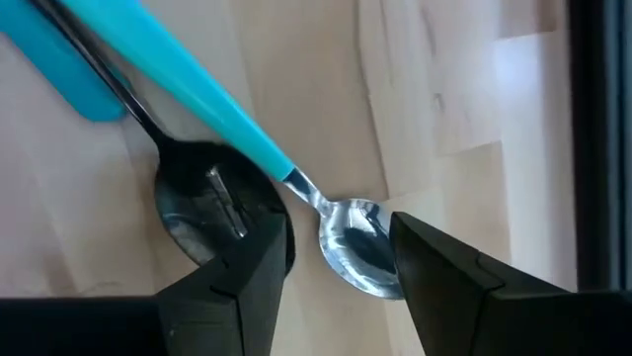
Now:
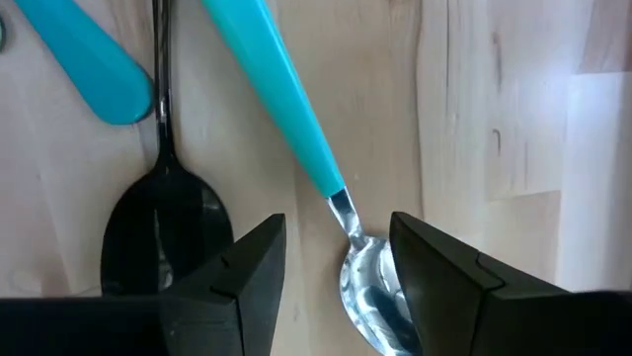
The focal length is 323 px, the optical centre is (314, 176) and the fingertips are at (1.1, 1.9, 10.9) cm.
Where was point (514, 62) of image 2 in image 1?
[444, 33]
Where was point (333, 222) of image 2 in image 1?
[299, 200]
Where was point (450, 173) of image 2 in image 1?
[403, 136]
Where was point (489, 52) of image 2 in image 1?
[420, 22]
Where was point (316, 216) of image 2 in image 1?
[285, 197]
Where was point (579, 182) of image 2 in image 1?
[515, 132]
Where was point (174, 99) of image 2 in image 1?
[141, 94]
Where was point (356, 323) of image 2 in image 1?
[342, 274]
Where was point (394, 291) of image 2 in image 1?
[368, 234]
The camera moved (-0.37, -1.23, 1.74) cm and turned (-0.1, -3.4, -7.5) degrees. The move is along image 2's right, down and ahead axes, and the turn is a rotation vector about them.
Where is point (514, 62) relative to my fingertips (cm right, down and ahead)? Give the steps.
Match in image 1: (444, 33)
Lens distortion: small
Without the rotation = (444, 33) rotated by (0.1, 3.4, 7.5) degrees = (485, 48)
Parallax in x = 485 - 514 = -29 px
Pixels from centre = 485 - 314 = 171 px
Depth = (focal length × move right - pixels from centre × move ahead) / parallax = (323 × (-0.37) - 171 × 1.74) / (-29) = (-119.51 - 297.54) / (-29) = -417.05 / (-29) = 14.4 cm
Right of the camera ≈ 9.1 cm
Down from the camera ≈ -5.1 cm
Offset = (right, down, depth) - fingertips = (9.1, -5.1, 14.4) - (1.1, 1.9, 10.9) = (8.0, -7.0, 3.5) cm
Between the fingers? no
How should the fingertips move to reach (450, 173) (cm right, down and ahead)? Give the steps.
Match in image 1: (403, 136)
Lens distortion: small
Without the rotation = (403, 136) rotated by (0.1, 3.4, 7.5) degrees = (429, 148)
Parallax in y = 148 - 173 = -25 px
Pixels from centre = 148 - 176 = -28 px
Depth = (focal length × move down - pixels from centre × move ahead) / parallax = (323 × (-1.23) - (-28) × 1.74) / (-25) = (-397.29 - (-48.72)) / (-25) = -348.57 / (-25) = 13.9 cm
Right of the camera = (x - centre x) × depth / focal length = (450 - 314) × 13.9 / 323 = 5.9 cm
Down from the camera = (y - centre y) × depth / focal length = (173 - 176) × 13.9 / 323 = -0.1 cm
Offset = (right, down, depth) - fingertips = (5.9, -0.1, 13.9) - (1.1, 1.9, 10.9) = (4.8, -2.0, 3.0) cm
Between the fingers? no
